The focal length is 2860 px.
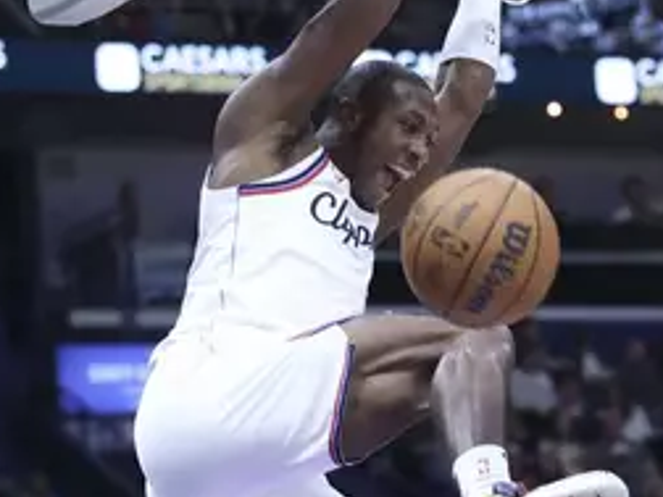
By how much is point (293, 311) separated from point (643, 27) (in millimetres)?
12715

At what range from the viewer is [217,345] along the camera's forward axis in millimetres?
6442

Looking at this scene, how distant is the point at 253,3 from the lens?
60.0ft

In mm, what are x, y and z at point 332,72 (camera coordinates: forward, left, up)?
(6455, -3, 396)

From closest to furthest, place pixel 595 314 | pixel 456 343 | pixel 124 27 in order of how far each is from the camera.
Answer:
pixel 456 343
pixel 124 27
pixel 595 314

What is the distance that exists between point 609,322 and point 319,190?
600 inches

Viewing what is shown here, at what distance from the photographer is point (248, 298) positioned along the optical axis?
6.47 m

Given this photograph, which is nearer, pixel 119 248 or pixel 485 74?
pixel 485 74

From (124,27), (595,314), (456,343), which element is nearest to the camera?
(456,343)

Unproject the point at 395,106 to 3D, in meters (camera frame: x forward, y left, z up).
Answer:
(6.56, -0.15, 0.33)

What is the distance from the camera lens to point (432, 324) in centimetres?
635

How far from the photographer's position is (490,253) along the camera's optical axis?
6202mm

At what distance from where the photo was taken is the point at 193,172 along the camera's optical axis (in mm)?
22261

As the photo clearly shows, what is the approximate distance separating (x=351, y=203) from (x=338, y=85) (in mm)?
301

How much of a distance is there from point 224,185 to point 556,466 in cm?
1117

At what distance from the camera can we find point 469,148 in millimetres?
22679

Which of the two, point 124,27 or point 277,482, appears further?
point 124,27

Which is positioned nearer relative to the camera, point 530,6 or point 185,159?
point 530,6

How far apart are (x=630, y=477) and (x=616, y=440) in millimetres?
490

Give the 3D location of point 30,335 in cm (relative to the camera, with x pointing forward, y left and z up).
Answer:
(2012, 210, -61)

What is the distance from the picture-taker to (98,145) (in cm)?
2207

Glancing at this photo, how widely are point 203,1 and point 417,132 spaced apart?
11.8 metres

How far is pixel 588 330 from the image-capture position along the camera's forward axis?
21.5 metres
